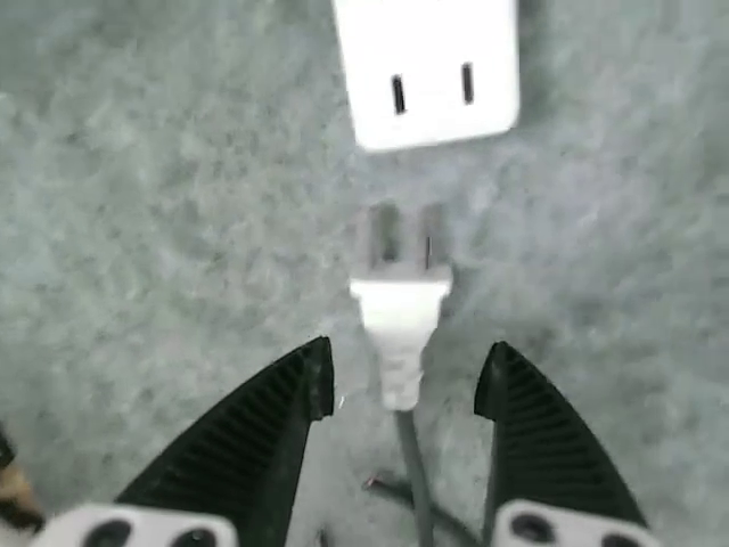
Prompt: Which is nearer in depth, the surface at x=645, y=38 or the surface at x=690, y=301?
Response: The surface at x=645, y=38.

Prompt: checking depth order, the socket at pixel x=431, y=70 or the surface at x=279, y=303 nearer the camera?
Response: The socket at pixel x=431, y=70.

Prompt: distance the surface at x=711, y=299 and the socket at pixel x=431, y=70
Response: Around 3.7 inches.

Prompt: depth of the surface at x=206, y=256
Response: Around 5.4 inches.

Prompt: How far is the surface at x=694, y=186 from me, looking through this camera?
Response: Around 4.6 inches.

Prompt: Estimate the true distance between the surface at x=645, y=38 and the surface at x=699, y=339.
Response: Around 3.1 inches.

